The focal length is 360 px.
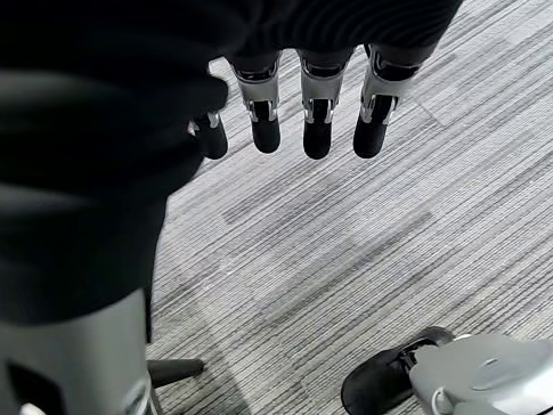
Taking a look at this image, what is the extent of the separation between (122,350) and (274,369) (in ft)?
1.736

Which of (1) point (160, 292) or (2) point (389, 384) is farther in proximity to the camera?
(1) point (160, 292)

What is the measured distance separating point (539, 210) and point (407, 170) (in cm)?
20.5

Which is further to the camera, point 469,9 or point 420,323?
point 469,9

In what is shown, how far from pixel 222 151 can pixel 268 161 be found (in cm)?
50.8

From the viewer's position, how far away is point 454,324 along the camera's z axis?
0.513 metres

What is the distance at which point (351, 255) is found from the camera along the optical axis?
574mm

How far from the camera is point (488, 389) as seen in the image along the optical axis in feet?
0.806

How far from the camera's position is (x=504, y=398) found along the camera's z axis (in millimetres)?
229

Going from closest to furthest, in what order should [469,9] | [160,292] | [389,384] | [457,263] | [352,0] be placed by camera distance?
1. [352,0]
2. [389,384]
3. [457,263]
4. [160,292]
5. [469,9]

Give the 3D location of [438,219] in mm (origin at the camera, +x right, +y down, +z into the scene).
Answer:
(260, 19, 567)

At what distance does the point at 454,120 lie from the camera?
2.036 feet

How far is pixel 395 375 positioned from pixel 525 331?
196 millimetres

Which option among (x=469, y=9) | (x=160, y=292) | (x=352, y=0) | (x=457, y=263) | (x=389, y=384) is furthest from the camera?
(x=469, y=9)

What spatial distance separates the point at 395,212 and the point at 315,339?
0.238m

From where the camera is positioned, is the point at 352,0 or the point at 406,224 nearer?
the point at 352,0

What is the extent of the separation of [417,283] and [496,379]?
0.298m

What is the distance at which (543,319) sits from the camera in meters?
0.493

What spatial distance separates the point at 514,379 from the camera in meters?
0.237

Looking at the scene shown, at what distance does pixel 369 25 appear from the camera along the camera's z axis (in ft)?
0.272

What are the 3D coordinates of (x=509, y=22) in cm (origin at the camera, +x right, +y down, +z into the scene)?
(44.4, -35.4, 66.9)

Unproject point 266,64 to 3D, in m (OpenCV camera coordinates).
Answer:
(-0.003, -0.048, 0.121)

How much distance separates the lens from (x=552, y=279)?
0.507 metres
